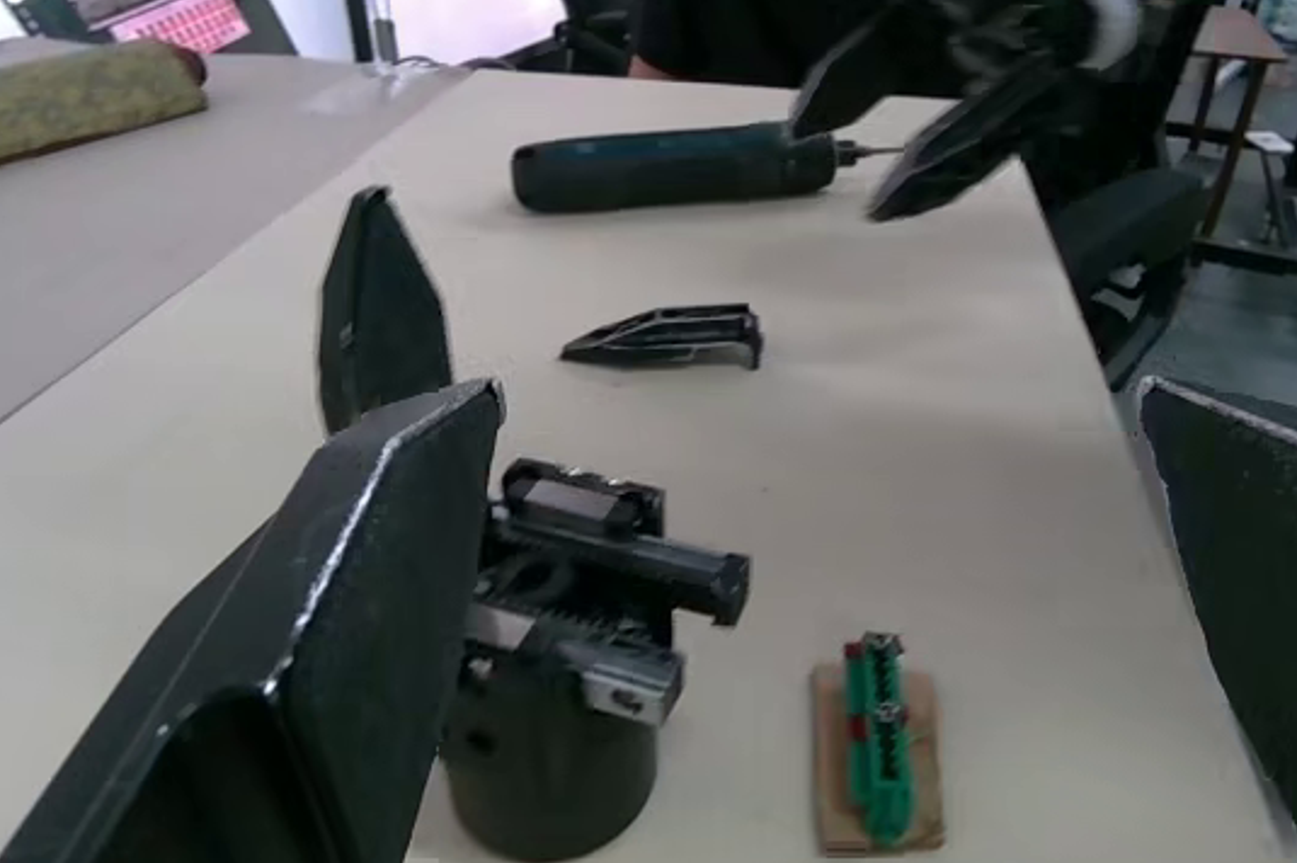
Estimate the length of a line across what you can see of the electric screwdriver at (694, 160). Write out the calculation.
Physical span ≈ 3.8 cm
Opposite edges: (692, 132), (697, 202)
Span in pixels = √((697 − 692)² + (202 − 132)²) = 70 px
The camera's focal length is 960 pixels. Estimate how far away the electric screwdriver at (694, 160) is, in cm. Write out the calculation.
Distance = focal length × physical span ÷ span in pixels = 960 × 3.8 ÷ 70 = 52.1 cm
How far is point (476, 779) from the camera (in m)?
0.191
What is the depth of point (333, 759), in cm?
6.2
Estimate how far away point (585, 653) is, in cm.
17.9
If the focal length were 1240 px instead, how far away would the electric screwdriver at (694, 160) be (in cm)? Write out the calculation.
Distance = focal length × physical span ÷ span in pixels = 1240 × 3.8 ÷ 70 = 67.3 cm
